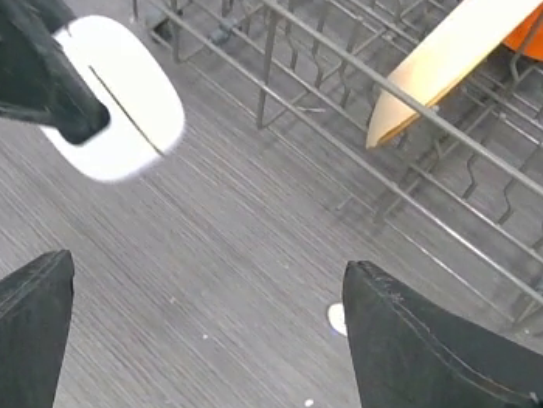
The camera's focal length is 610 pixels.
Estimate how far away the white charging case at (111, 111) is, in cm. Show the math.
Physical size ≈ 5.2 cm
Edge pixels: (56, 36), (151, 167)
Size in the image = √((151 − 56)² + (167 − 36)²) = 162 px
Distance from the camera = focal length × physical size / size in the image = 610 × 5.2 / 162 = 19.6 cm
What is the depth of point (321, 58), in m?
0.527
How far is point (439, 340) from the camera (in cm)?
9.2
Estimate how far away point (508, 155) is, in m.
0.480
